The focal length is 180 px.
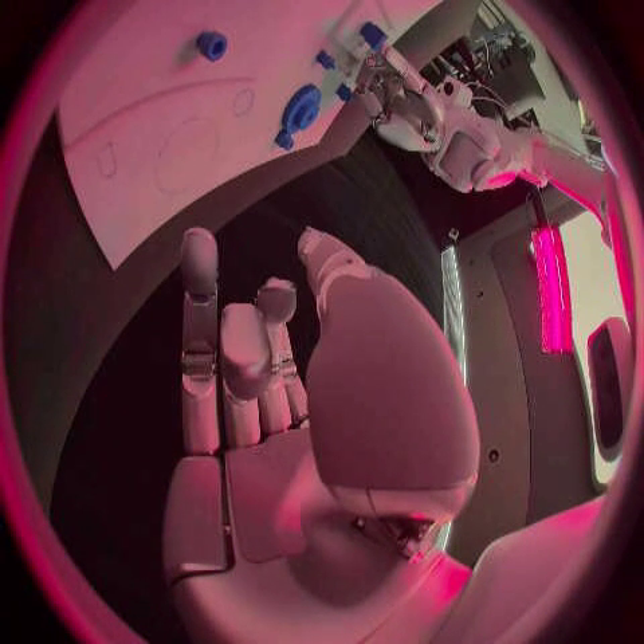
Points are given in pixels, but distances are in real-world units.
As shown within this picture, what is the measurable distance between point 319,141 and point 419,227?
1962mm

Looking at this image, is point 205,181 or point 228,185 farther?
point 228,185

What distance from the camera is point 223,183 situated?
0.591 ft

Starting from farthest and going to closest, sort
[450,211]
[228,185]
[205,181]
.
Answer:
[450,211], [228,185], [205,181]

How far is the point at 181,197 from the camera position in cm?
13.3

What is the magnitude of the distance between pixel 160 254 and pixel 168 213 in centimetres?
5.1

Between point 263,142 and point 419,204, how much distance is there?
2.36m

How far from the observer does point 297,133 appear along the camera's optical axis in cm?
22.5

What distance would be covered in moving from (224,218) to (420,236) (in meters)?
2.13

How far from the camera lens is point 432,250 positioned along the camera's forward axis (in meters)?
1.93

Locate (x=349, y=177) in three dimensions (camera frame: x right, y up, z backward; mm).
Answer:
(247, 911, -1232)

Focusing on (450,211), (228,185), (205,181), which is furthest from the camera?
(450,211)

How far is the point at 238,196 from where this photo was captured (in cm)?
24.0

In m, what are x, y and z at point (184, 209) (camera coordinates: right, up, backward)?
(-0.146, 0.098, -0.150)

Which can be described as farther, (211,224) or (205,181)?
(211,224)

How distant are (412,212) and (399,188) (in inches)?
10.74

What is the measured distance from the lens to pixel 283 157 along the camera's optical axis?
0.862ft

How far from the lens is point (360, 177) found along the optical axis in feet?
4.29

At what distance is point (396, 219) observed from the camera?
153.2 cm

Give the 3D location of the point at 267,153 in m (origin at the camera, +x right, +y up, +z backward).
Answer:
(-0.073, 0.194, -0.210)

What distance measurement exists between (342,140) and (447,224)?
2.15 meters

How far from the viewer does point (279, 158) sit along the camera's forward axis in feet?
0.84
